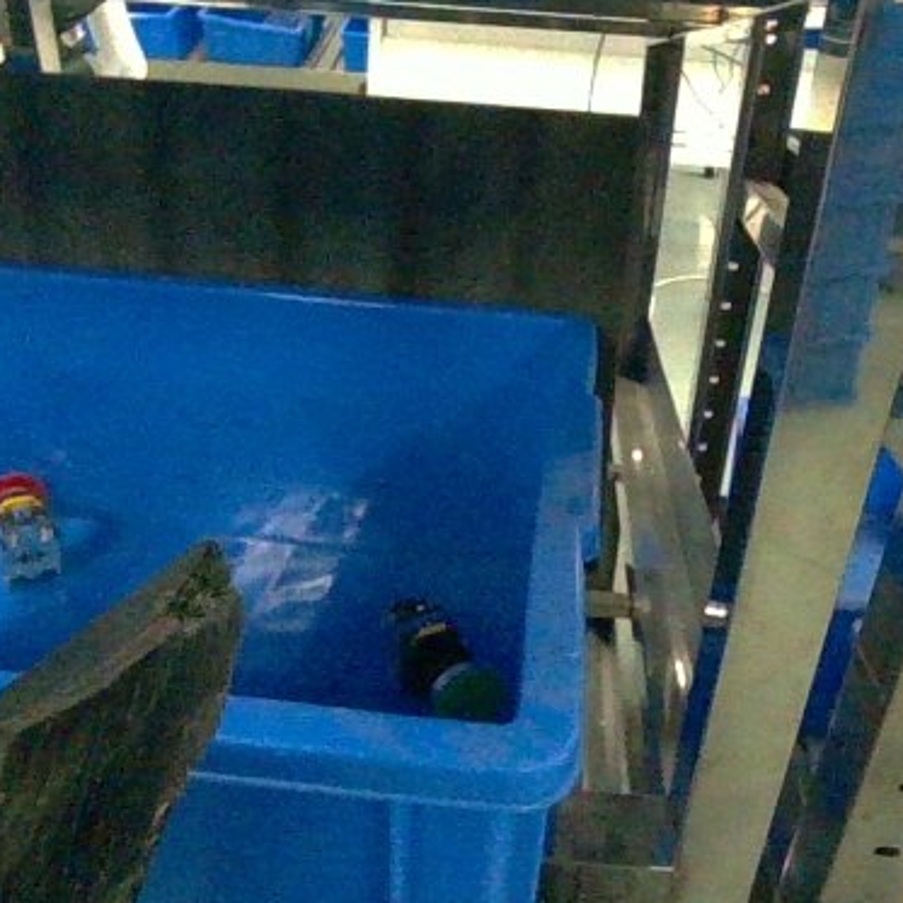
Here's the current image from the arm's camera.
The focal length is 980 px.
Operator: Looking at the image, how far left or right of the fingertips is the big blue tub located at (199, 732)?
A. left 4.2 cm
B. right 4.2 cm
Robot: A. left 4.2 cm
